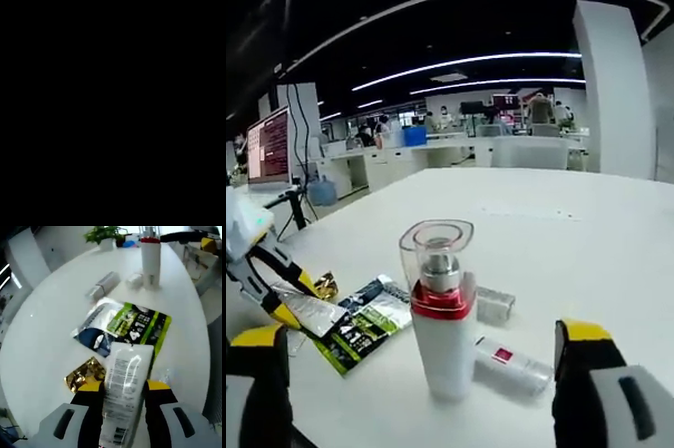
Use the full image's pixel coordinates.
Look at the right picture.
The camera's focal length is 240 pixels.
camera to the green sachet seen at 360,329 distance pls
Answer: 258 mm
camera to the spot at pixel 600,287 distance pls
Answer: 287 mm
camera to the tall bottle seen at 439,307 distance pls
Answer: 128 mm
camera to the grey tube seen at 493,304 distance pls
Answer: 261 mm
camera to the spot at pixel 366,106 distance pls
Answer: 4936 mm
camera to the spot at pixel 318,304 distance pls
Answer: 277 mm
